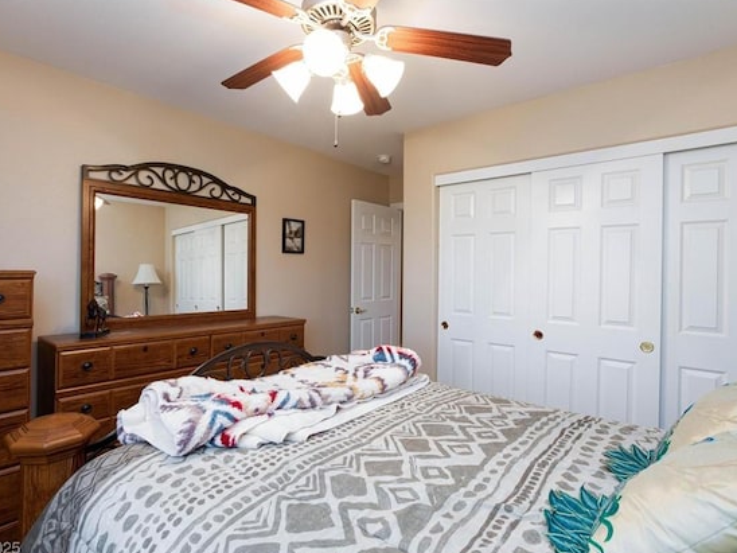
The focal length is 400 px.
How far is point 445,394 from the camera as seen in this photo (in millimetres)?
1793

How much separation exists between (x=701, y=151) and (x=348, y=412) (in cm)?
242

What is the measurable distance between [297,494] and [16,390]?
70.7 inches

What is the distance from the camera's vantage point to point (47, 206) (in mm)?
2382

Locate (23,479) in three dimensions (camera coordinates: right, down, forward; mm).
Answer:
(-967, 570, 1125)

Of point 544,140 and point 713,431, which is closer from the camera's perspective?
point 713,431

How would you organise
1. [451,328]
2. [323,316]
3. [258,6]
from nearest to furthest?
1. [258,6]
2. [451,328]
3. [323,316]

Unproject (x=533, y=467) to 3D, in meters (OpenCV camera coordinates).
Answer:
(0.47, 0.55, 1.13)

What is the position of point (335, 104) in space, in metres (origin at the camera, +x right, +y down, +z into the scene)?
(-0.16, -0.82, 1.89)

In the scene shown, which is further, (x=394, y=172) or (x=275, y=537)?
(x=394, y=172)

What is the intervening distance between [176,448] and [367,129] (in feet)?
9.35

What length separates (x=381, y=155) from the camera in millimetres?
4013

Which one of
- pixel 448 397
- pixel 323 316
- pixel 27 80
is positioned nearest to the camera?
pixel 448 397

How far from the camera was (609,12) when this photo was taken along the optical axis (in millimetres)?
1827

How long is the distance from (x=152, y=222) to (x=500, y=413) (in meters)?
2.60

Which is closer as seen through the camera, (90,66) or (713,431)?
(713,431)

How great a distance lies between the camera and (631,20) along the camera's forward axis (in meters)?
1.88

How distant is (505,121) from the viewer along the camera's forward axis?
9.52 ft

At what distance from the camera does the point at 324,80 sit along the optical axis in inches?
98.3

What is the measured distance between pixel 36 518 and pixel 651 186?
3146 millimetres

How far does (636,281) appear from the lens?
2.39 m

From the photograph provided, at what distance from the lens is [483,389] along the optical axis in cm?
302

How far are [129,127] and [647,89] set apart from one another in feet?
10.9
